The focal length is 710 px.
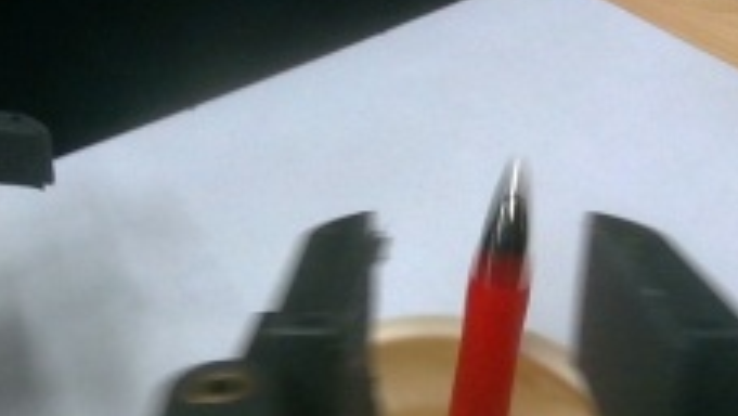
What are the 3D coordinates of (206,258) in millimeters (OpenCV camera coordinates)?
(-71, 23, 317)

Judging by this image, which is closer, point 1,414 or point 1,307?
point 1,414

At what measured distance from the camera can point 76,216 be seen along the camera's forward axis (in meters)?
0.35

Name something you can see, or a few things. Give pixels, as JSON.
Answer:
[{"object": "pen", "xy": [486, 385]}]

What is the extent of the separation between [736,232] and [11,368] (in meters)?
0.30

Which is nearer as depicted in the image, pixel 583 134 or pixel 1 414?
pixel 1 414

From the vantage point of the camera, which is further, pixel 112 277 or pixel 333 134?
pixel 333 134

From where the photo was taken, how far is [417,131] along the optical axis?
362 millimetres

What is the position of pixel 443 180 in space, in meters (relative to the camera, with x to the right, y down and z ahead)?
(0.035, -0.013, 0.329)

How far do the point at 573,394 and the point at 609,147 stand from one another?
234 mm

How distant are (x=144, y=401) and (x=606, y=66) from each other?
11.10 inches

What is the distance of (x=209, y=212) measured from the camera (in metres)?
0.34

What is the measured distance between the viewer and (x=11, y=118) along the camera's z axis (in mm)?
244

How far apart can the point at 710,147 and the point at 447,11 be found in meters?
0.20

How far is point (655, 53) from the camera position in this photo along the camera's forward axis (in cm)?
38.1

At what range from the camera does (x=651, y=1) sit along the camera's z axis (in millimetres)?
464

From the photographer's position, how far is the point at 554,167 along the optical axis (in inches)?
12.73

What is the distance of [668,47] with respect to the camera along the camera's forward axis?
383 millimetres
